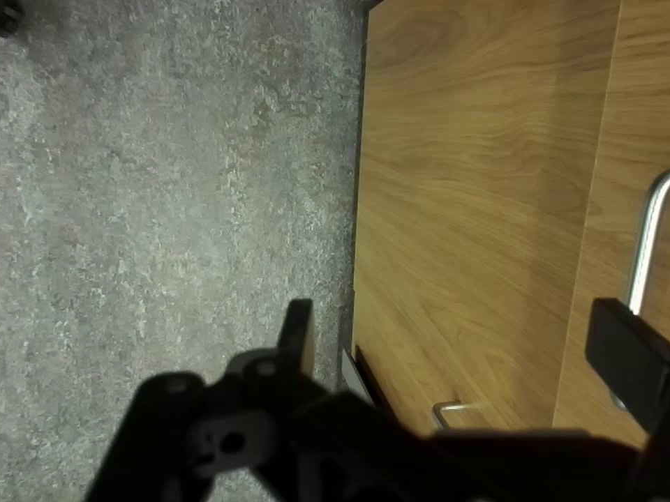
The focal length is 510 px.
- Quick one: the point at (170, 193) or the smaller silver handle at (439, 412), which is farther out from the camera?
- That's the point at (170, 193).
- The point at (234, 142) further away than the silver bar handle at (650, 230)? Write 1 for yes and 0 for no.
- 1
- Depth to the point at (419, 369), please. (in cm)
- 60.7 centimeters from the camera.
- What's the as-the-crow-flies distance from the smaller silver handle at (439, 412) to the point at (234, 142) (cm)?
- Approximately 60.8 centimeters.
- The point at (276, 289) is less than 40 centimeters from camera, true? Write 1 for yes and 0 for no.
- 0
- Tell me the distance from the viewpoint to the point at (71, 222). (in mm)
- Roughly 892 millimeters.
